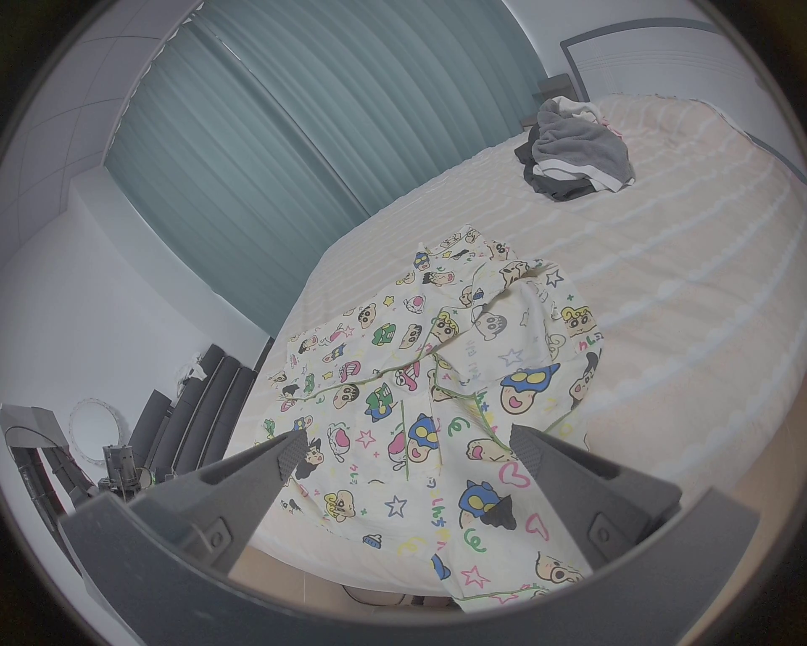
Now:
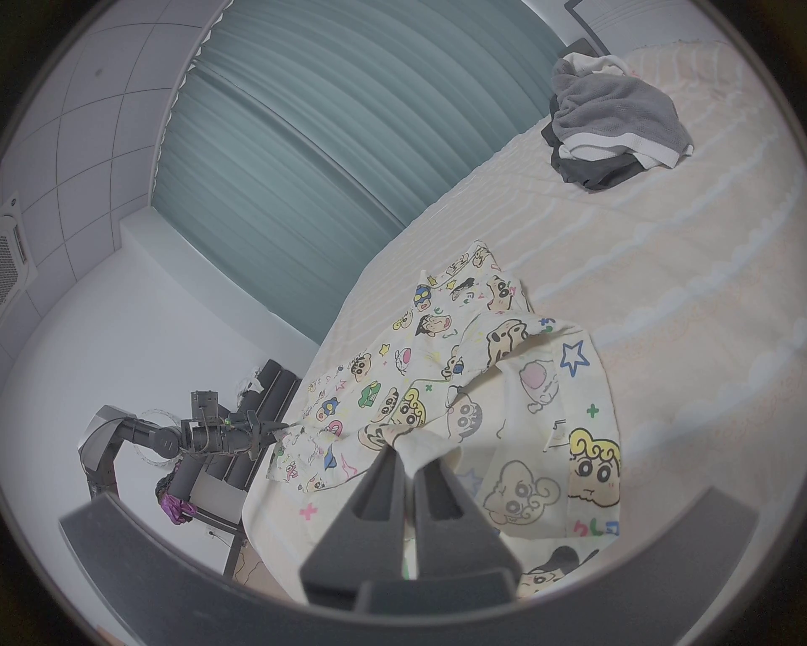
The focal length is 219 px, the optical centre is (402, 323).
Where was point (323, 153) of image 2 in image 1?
[299, 132]
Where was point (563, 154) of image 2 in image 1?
[536, 172]
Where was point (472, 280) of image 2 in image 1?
[467, 251]
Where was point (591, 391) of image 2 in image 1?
[567, 290]
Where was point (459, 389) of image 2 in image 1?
[484, 306]
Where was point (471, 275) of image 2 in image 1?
[466, 248]
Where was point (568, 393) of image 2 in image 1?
[554, 294]
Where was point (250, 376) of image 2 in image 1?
[191, 362]
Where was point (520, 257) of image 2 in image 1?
[504, 235]
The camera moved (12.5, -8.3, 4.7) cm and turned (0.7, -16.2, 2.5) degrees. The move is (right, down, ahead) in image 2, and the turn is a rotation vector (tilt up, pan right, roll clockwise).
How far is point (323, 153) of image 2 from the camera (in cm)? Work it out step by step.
In image 1: (299, 132)
Lens distortion: too large to triangulate
Depth ~ 116.2 cm
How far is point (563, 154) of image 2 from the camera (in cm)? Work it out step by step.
In image 1: (536, 172)
Lens distortion: too large to triangulate
Depth ~ 25.4 cm
